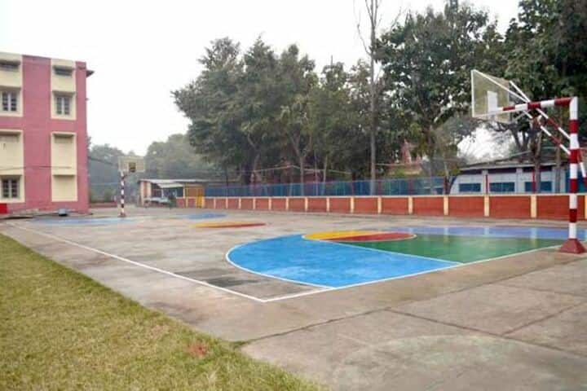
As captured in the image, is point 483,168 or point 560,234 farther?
point 483,168

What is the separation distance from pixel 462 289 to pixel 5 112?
36.1 m

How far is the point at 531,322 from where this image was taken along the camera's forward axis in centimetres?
514

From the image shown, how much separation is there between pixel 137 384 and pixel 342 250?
8.52m

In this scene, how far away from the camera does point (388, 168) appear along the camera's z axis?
1432 inches

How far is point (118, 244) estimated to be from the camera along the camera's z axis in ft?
47.1

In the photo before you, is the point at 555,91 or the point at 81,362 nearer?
the point at 81,362

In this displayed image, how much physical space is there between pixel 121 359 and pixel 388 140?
29019mm

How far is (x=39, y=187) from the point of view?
35.0 m

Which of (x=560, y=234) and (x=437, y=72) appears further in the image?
(x=437, y=72)

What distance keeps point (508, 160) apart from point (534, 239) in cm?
2533

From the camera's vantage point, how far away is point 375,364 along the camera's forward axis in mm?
4047

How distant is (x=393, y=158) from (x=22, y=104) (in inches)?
1072

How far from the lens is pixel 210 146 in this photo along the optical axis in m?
46.0

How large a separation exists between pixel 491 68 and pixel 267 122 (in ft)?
60.6

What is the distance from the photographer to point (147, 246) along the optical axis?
1376 cm

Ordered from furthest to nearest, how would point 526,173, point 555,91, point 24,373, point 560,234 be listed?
point 526,173, point 560,234, point 555,91, point 24,373

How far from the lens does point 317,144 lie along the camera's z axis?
35188 mm

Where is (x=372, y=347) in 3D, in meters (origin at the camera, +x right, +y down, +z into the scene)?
(0.74, 1.42, 4.47)

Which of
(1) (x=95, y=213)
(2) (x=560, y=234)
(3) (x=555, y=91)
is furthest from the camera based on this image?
(1) (x=95, y=213)

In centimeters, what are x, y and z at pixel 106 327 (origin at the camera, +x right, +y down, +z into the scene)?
(-208, 147, 532)

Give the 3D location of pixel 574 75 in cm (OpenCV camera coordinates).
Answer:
(421, -180, 718)

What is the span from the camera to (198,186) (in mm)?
54000
